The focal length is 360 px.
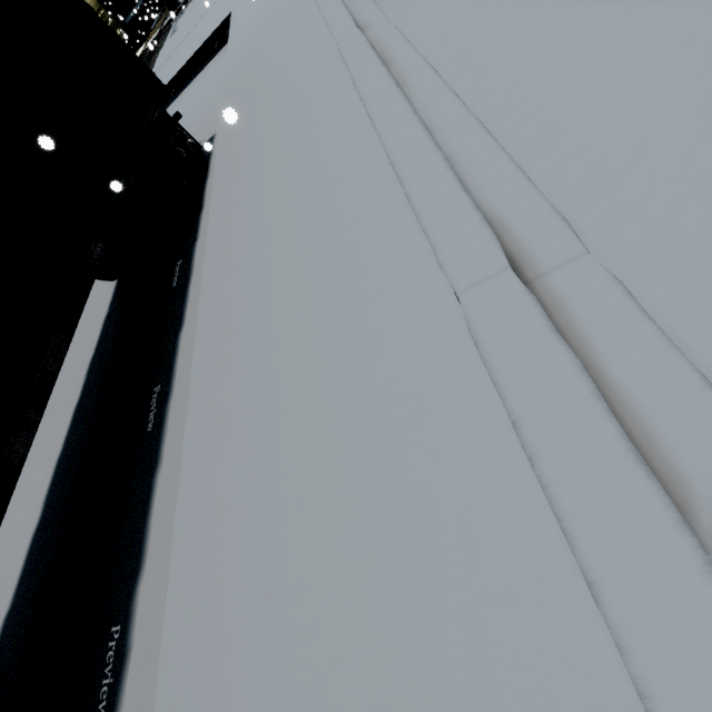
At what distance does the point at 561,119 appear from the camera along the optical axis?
2580 mm

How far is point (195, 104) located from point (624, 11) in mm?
11996

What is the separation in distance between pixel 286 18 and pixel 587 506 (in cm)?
972

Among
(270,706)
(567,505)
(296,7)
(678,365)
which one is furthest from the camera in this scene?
(296,7)

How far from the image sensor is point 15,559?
194 inches

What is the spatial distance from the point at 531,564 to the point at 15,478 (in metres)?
3.81

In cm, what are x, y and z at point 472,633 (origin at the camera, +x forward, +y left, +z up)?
(142, -46, -111)

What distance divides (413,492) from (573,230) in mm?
1794

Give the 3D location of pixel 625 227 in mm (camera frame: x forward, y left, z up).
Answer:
(2020, -1530, 729)

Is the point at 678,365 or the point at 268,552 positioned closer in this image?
the point at 678,365

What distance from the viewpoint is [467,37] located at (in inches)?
147

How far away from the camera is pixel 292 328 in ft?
9.38

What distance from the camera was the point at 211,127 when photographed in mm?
8719

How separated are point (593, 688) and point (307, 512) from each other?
140 cm

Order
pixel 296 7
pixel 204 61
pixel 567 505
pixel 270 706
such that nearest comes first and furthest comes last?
pixel 567 505 → pixel 270 706 → pixel 296 7 → pixel 204 61

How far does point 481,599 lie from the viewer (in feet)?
4.76

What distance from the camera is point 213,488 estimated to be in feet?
8.51

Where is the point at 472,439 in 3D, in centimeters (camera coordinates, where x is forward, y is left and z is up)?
(172, -56, -41)

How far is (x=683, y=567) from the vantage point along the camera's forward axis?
3.81 feet

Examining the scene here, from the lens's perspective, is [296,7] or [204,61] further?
[204,61]

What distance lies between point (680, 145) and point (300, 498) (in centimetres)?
301

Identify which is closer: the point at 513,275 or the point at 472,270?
the point at 513,275

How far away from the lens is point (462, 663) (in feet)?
4.57
